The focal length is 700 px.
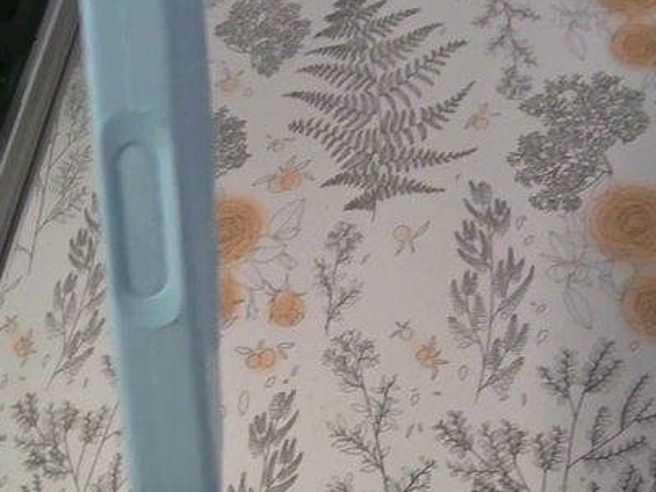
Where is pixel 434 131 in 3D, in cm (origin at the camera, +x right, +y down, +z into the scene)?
(5.4, -5.8, 36.5)

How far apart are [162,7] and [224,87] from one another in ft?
1.085

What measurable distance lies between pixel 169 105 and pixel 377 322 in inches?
9.48

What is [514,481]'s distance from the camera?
273 millimetres

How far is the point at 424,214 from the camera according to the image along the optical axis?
1.122ft

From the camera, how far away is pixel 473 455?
0.925 ft

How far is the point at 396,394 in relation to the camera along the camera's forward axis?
0.301 m

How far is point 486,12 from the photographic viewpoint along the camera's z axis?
1.304 feet

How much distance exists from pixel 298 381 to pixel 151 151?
9.30 inches

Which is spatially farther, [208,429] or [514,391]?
[514,391]

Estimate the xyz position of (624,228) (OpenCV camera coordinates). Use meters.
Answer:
(0.133, -0.008, 0.318)

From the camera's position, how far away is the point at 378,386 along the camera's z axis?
304mm

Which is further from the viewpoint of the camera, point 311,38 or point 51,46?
point 51,46

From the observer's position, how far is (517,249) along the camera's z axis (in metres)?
0.323

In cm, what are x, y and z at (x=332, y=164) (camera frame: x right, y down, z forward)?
(0.2, -4.2, 36.8)

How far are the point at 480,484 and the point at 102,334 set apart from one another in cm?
19.4

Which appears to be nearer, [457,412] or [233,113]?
[457,412]

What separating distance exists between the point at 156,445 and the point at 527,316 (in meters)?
0.243

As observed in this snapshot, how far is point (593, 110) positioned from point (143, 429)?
0.318m

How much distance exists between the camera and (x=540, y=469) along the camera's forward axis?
0.899 feet

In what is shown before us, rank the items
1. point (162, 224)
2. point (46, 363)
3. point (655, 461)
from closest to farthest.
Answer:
point (162, 224) → point (655, 461) → point (46, 363)

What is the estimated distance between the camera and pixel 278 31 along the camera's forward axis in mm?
422

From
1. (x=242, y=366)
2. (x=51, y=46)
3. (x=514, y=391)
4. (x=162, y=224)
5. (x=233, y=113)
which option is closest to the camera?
(x=162, y=224)
